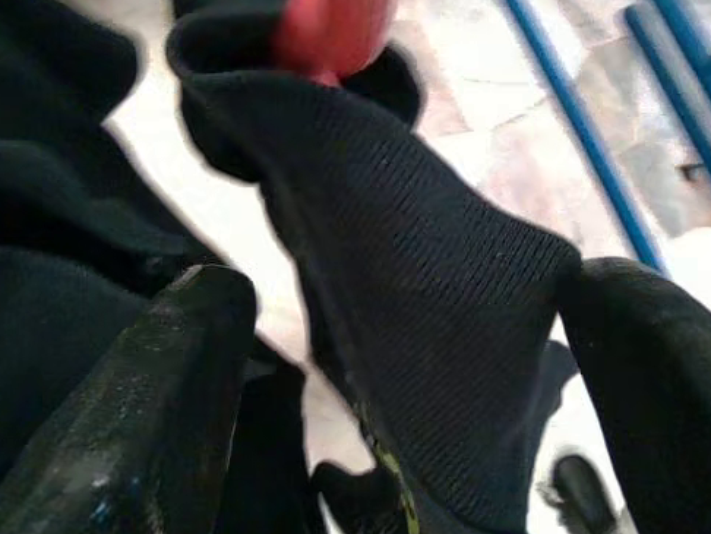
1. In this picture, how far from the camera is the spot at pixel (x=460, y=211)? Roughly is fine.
Around 10 cm.
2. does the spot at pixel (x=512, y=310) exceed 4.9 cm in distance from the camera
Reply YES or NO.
YES
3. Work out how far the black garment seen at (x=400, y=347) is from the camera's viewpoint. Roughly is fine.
10 cm.
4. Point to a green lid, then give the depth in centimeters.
The camera can't see the green lid from here.
